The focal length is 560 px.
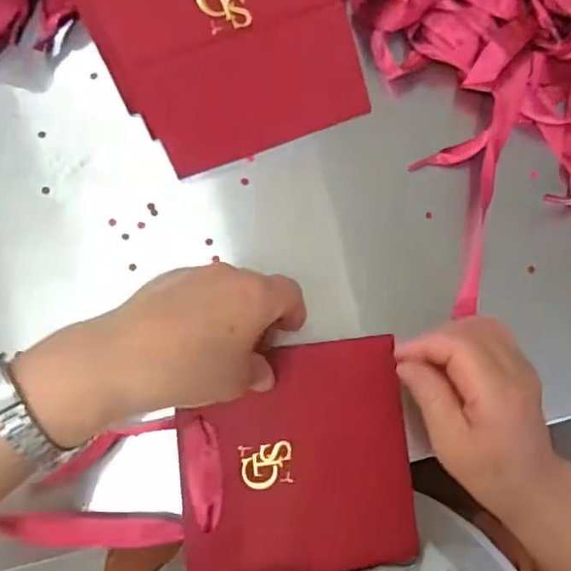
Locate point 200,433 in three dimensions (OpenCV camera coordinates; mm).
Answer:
(-46, 90, 351)

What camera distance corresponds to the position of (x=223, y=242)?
0.391 meters

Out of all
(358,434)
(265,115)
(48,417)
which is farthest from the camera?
(265,115)

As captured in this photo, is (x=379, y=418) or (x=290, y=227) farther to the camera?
(x=290, y=227)

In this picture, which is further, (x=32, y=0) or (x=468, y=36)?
(x=32, y=0)

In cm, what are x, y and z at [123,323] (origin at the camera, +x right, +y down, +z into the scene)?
(-6.9, 1.8, 27.1)

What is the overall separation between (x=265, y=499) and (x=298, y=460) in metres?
0.030

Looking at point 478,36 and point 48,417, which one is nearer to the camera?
point 48,417

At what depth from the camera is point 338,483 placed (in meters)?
0.344

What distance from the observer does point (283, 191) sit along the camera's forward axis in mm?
401

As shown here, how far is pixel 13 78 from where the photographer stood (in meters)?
0.423

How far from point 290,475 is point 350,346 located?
88 mm

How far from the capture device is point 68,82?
419 millimetres

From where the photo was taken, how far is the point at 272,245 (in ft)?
1.320

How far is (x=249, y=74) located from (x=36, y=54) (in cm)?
15.0

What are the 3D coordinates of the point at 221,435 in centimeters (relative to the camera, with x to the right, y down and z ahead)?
(-3.5, 9.2, 35.2)

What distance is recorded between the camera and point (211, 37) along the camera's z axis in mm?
365

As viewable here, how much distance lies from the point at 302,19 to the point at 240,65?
5.0cm

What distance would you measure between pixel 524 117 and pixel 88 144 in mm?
303

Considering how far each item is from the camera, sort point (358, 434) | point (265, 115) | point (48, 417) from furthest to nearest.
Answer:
point (265, 115), point (358, 434), point (48, 417)

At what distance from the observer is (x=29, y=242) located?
0.399 m

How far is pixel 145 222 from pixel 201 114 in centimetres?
7.9

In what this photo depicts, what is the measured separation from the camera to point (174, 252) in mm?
389
